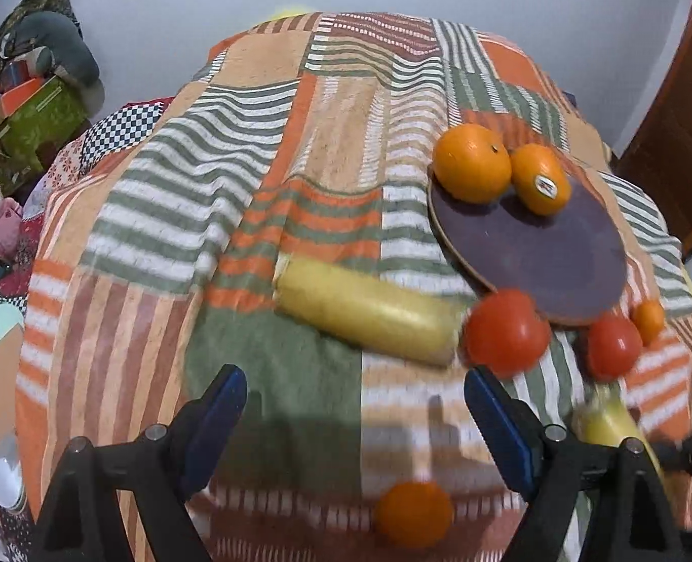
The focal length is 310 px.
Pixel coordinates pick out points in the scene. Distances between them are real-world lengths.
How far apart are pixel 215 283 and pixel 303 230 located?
72 mm

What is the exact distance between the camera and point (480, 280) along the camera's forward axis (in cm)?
18.6

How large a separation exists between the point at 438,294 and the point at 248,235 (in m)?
0.134

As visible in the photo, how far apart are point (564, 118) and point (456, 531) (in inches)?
21.52

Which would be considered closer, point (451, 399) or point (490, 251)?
point (451, 399)

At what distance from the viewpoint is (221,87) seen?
31.5 centimetres

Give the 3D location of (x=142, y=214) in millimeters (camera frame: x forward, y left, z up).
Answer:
(185, 146, 47)

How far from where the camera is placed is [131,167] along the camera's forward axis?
19.0cm

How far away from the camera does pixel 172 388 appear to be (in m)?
0.151

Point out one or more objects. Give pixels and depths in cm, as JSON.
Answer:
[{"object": "red tomato", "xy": [506, 332], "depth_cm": 13.8}, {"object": "small orange", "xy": [414, 515], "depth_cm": 9.8}, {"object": "dark purple plate", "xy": [547, 257], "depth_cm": 21.3}]

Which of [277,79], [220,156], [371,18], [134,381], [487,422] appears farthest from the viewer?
[371,18]

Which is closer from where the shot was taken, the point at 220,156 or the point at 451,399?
the point at 451,399

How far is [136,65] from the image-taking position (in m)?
0.833

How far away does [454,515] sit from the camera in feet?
0.374

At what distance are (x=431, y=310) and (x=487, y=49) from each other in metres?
0.577

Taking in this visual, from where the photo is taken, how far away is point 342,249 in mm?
213

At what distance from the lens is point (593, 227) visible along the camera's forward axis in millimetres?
223

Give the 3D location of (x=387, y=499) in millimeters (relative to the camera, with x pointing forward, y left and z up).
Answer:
(107, -17, -92)
